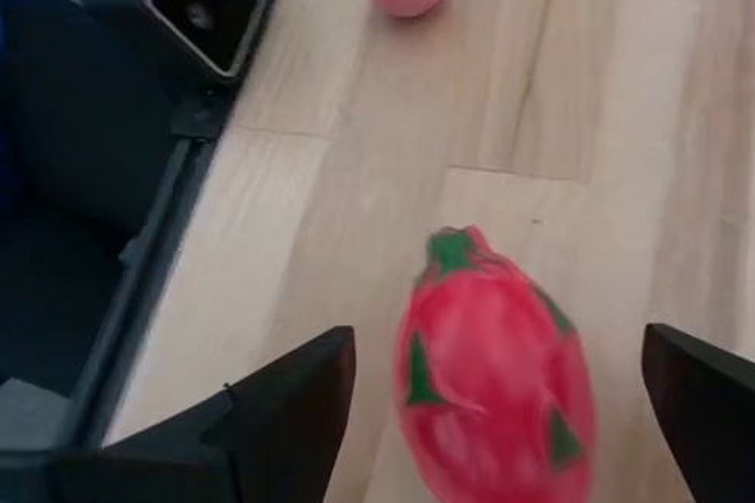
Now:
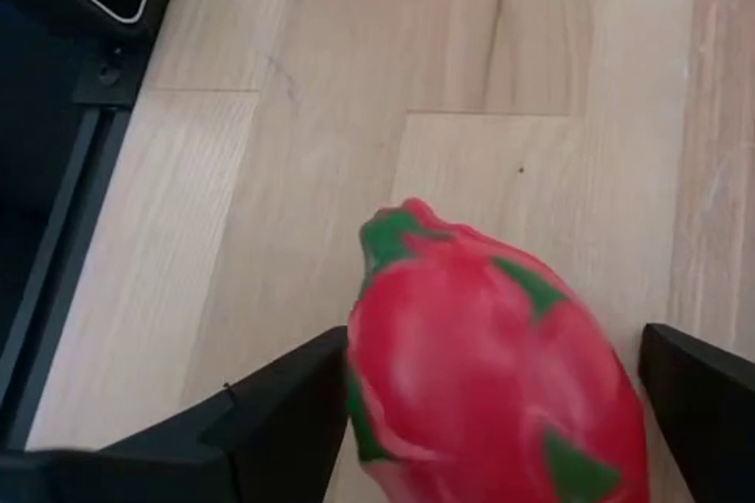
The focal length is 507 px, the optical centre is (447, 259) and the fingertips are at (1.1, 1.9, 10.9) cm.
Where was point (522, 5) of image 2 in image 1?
[546, 90]
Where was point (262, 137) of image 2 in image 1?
[328, 177]
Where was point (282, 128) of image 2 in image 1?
[346, 171]
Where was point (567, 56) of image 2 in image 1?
[579, 134]
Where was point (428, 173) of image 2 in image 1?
[463, 218]
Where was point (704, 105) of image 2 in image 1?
[683, 183]
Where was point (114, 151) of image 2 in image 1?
[201, 177]
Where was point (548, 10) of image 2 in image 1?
[566, 96]
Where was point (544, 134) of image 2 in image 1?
[557, 195]
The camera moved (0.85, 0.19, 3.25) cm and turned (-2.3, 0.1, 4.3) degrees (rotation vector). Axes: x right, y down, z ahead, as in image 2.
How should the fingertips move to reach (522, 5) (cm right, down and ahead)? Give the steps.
Same point in image 1: (546, 90)
Lens distortion: small
With the camera's turn undone = (546, 90) rotated by (2.3, -0.1, -4.3) degrees = (533, 60)
Disparity in y = 60 − 5 = 55 px
Pixels from centre = 60 − 259 = -199 px
Depth = (focal length × move down − pixels from centre × move ahead) / disparity = (507 × 0.19 − (-199) × 3.25) / 55 = (96.33 − (-646.75)) / 55 = 743.08 / 55 = 13.5 cm
Right of the camera = (x − centre x) × depth / focal length = (522 − 447) × 13.5 / 507 = 2.0 cm
Down from the camera = (y − centre y) × depth / focal length = (5 − 259) × 13.5 / 507 = -6.8 cm
Offset = (right, down, depth) − fingertips = (2.0, -6.8, 13.5) − (1.1, 1.9, 10.9) = (0.9, -8.7, 2.6) cm
Would closing now pinch that exact spot? no
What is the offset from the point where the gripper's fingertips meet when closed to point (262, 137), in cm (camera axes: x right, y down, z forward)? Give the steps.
Same point in image 1: (328, 177)
Lens distortion: small
With the camera's turn undone = (328, 177) rotated by (2.3, -0.1, -4.3) degrees = (320, 165)
Disparity in x = 320 − 262 = 58 px
Pixels from centre = 320 − 447 = -127 px
Depth = (focal length × move right − pixels from centre × move ahead) / disparity = (507 × 0.85 − (-127) × 3.25) / 58 = (430.95 − (-412.75)) / 58 = 843.7 / 58 = 14.5 cm
Right of the camera = (x − centre x) × depth / focal length = (262 − 447) × 14.5 / 507 = -5.3 cm
Down from the camera = (y − centre y) × depth / focal length = (137 − 259) × 14.5 / 507 = -3.5 cm
Offset = (right, down, depth) − fingertips = (-5.3, -3.5, 14.5) − (1.1, 1.9, 10.9) = (-6.4, -5.4, 3.6) cm
Would closing now pinch that exact spot? no
